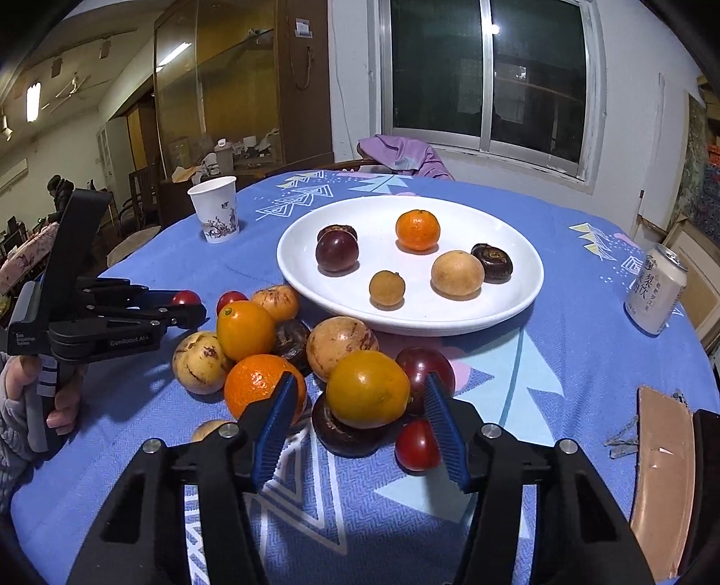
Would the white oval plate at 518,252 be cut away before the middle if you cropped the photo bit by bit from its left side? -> no
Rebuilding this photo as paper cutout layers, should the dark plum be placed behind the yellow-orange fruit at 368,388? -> yes
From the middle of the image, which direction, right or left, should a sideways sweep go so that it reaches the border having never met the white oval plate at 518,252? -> left
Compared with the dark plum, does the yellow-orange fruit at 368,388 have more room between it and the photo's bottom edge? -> no
